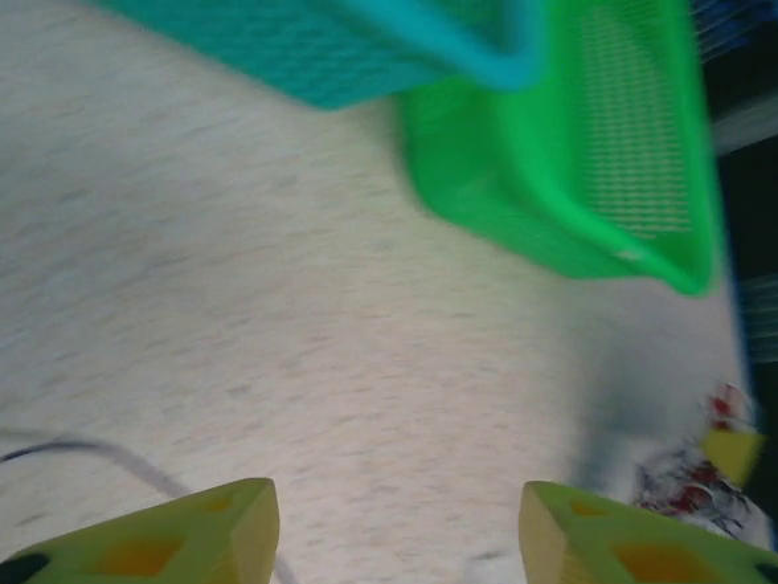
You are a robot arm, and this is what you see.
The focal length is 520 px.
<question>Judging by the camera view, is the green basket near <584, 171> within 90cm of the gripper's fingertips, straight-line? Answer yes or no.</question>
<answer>yes</answer>
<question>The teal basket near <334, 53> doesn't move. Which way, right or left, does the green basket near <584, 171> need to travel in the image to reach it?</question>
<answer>left</answer>
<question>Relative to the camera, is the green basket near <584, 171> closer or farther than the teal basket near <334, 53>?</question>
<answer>farther</answer>
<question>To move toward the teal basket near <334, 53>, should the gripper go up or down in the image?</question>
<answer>up</answer>
